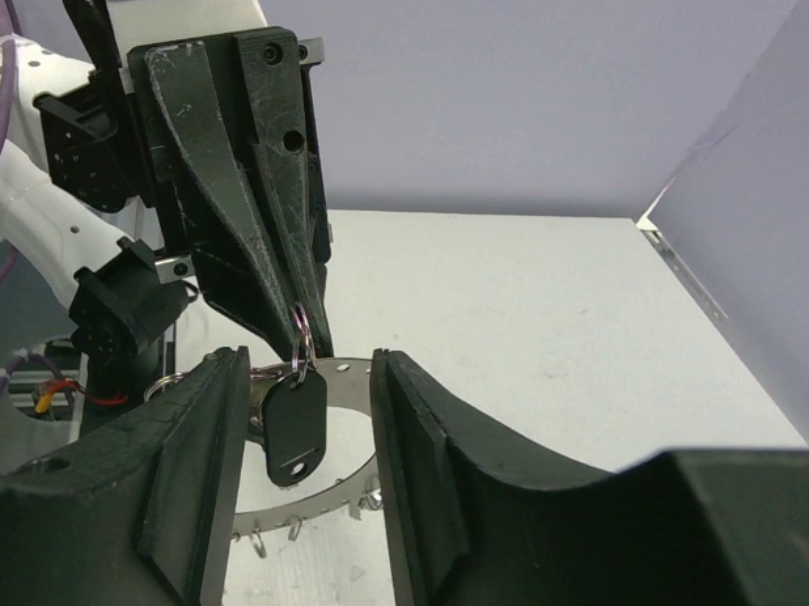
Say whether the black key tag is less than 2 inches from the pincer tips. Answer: yep
